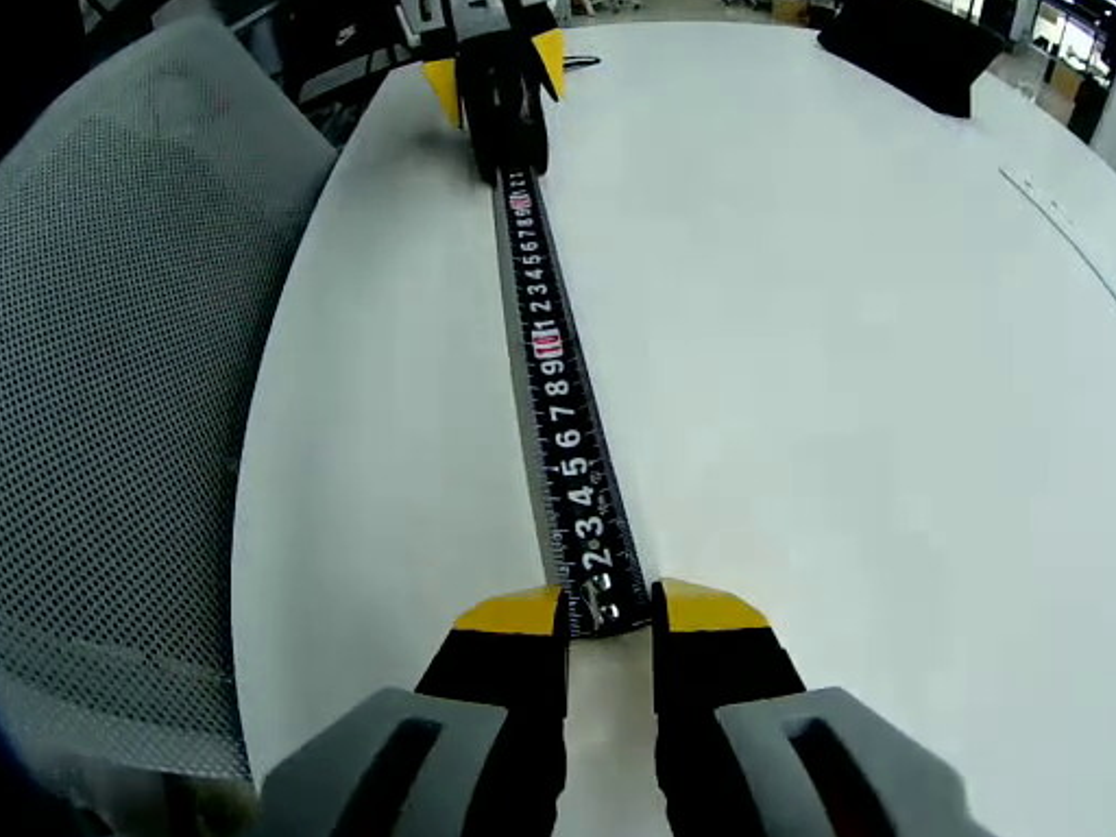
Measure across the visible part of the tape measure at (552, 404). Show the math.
True size ≈ 2.7 cm
Edge pixels: (519, 414), (592, 394)
Size in pixels = √((592 - 519)² + (414 - 394)²) = 76 px
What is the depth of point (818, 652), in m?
0.110
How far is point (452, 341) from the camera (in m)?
0.189
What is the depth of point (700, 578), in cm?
12.9
